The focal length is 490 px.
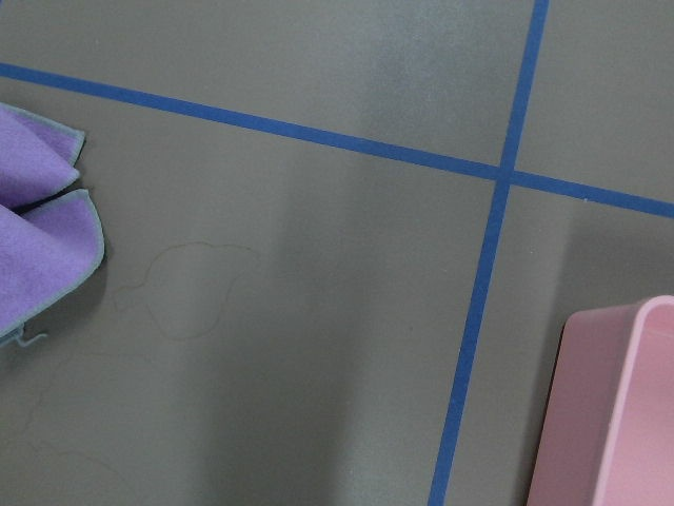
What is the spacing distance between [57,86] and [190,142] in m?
0.111

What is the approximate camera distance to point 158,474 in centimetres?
33.2

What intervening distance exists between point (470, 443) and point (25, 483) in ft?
1.006

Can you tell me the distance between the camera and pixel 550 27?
346 millimetres

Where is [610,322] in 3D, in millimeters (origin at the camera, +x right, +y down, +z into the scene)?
(142, 37, 254)

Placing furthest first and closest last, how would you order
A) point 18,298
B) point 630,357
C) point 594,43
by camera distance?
point 594,43 > point 18,298 > point 630,357

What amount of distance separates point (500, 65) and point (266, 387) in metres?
0.278

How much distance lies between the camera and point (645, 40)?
13.44 inches

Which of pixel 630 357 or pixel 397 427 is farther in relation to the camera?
pixel 397 427

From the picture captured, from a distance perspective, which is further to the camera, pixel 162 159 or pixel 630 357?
pixel 162 159

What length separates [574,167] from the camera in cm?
33.6

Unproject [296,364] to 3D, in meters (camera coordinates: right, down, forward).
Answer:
(-0.029, 0.077, 0.334)

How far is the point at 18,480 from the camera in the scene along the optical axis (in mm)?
336

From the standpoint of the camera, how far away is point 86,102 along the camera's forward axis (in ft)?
1.177

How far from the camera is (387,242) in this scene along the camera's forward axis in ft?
1.108

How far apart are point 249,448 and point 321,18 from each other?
12.14 inches

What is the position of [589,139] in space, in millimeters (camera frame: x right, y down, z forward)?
(174, -77, 337)

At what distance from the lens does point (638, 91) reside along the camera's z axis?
0.338 m

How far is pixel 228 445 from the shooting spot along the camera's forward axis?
331 millimetres

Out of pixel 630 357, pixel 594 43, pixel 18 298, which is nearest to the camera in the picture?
pixel 630 357

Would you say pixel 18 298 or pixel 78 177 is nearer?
pixel 18 298

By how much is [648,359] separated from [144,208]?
0.359 meters

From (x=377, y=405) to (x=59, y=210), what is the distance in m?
0.262
